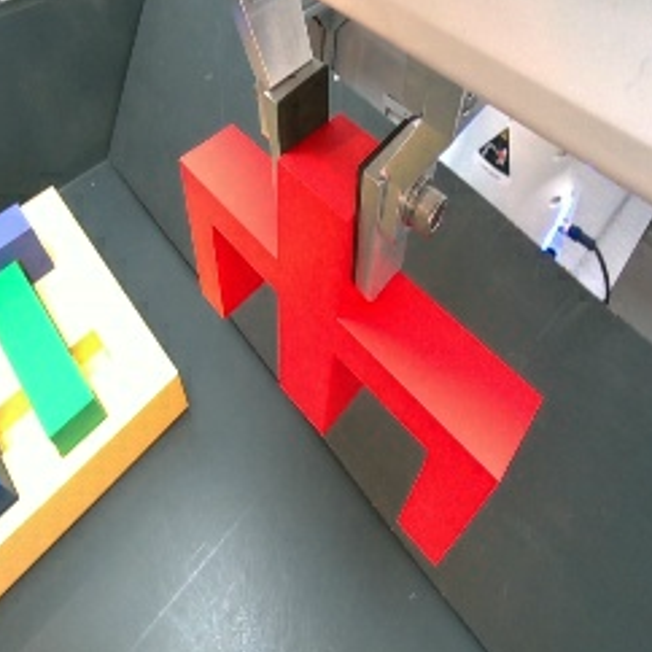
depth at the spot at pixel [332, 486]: 0.38 metres
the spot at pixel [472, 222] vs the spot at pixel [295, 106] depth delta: 0.19 metres
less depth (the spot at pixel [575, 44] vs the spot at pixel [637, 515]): the spot at pixel [575, 44]
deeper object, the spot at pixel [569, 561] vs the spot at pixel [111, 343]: the spot at pixel [111, 343]
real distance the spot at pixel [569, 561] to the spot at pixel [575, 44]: 0.32 metres
